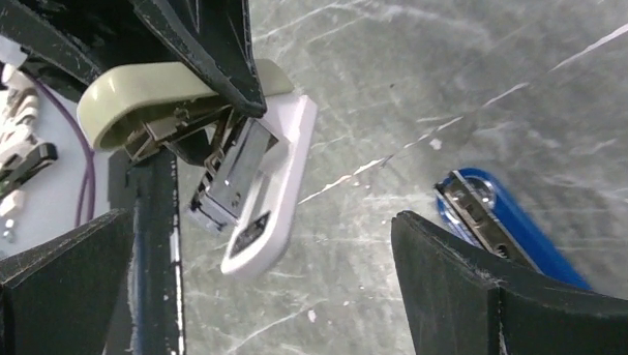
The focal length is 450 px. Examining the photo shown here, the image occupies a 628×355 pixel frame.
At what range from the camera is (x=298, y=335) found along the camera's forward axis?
31.5 centimetres

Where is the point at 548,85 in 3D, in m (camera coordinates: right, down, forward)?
(0.133, -0.053, 0.263)

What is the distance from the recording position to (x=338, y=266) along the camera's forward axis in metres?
0.311

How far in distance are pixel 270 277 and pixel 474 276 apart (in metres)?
0.269

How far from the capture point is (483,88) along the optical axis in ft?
0.939

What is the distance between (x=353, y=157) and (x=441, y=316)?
0.229 meters

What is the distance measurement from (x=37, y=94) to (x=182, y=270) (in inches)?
23.97

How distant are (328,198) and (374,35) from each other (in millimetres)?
133

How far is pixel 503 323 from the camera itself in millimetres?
79

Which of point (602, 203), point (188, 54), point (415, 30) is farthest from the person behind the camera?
point (415, 30)

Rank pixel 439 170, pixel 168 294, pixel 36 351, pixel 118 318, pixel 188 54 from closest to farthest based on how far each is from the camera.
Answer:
pixel 36 351
pixel 188 54
pixel 439 170
pixel 168 294
pixel 118 318

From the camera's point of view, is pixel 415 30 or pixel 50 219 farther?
pixel 50 219

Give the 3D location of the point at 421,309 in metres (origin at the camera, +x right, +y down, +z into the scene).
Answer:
(0.028, 0.035, 0.122)

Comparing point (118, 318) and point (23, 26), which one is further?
point (118, 318)

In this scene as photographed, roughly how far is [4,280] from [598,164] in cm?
25.7

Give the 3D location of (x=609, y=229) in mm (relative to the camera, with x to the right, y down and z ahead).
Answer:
(142, 25, 227)

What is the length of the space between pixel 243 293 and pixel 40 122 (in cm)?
61.8

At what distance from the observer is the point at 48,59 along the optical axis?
172mm

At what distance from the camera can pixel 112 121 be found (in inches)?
5.24

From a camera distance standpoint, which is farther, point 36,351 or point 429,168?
point 429,168

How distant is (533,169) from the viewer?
0.256m

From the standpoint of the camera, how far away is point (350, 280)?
30.3 centimetres

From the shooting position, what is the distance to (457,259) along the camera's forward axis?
0.100 meters
